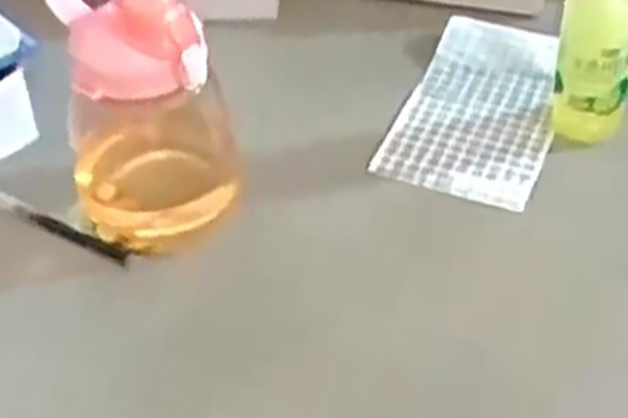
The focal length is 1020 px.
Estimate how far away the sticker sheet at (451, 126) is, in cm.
86.0
